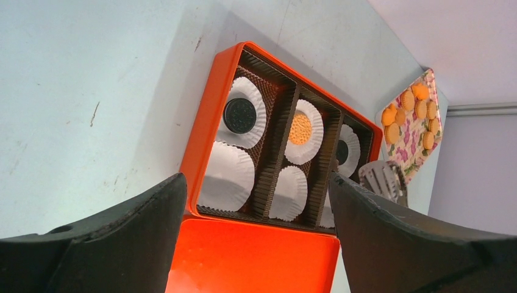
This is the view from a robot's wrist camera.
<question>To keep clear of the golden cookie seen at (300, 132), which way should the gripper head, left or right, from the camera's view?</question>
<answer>left</answer>
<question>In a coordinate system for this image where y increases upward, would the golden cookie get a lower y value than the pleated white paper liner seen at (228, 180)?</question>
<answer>no</answer>
